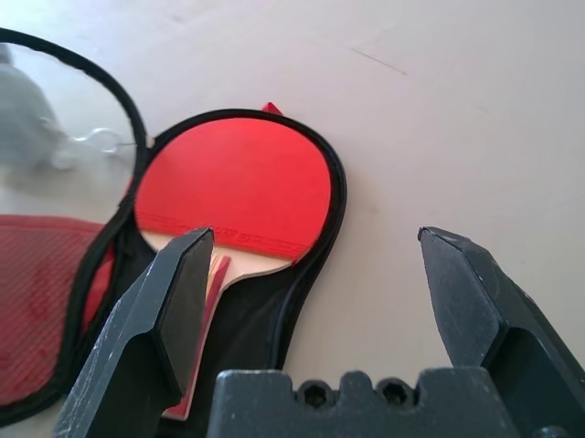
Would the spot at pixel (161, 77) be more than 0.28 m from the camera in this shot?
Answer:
yes
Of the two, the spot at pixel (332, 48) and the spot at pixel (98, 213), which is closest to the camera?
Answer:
It looks like the spot at pixel (98, 213) is nearer.
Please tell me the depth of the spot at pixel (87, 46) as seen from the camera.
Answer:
The camera is 0.441 m from the spot at pixel (87, 46).
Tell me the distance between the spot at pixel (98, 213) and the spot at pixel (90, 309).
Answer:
It comes to 0.092 m.
